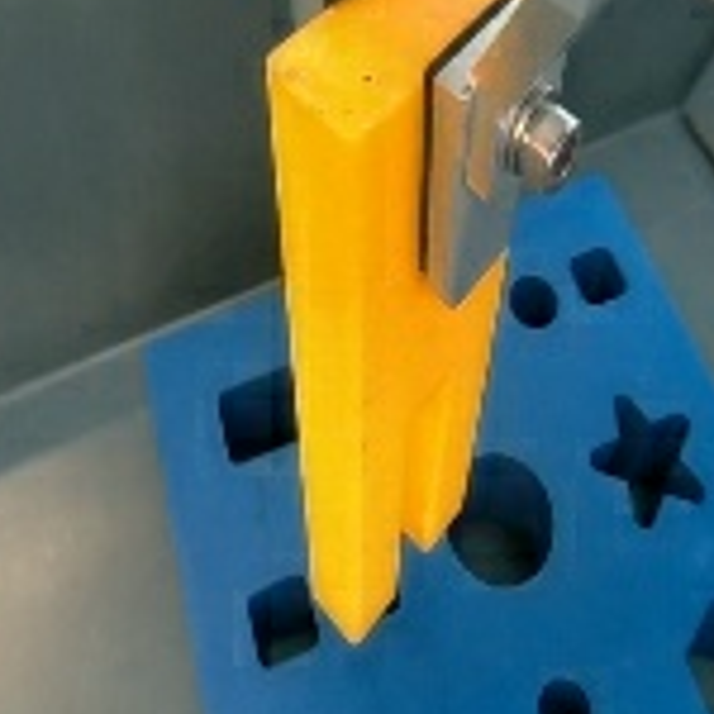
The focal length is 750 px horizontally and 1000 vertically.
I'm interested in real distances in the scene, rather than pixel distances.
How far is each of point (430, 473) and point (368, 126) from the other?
107 millimetres

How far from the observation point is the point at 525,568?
328 millimetres

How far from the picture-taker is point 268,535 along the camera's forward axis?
0.29 metres

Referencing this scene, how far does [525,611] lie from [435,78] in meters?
0.19

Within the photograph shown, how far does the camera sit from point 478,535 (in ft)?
1.10

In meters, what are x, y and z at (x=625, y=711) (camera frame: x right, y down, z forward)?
(0.095, 0.094, 0.258)

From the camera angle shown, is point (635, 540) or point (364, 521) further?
point (635, 540)

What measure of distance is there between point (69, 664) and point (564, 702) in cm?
20.6

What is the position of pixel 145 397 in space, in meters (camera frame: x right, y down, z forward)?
(-0.106, 0.015, 0.375)

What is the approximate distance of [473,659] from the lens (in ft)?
0.88

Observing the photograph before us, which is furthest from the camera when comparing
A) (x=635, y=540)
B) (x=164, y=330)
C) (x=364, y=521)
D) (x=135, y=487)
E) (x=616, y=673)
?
(x=164, y=330)

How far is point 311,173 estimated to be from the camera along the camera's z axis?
12.4 centimetres

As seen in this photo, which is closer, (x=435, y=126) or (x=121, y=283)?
(x=435, y=126)

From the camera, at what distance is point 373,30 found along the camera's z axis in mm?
123

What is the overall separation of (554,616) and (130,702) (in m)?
0.18

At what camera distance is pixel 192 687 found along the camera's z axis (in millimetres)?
315

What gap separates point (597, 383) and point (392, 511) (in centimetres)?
15.0

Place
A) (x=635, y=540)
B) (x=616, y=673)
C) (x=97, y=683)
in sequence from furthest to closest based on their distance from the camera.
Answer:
(x=97, y=683) > (x=635, y=540) > (x=616, y=673)

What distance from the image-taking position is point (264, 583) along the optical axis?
0.28 meters

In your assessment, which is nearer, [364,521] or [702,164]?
[364,521]

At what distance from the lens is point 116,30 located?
0.32 metres

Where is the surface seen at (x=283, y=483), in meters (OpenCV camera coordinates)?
(-0.029, 0.038, 0.299)

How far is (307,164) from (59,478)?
0.912 ft
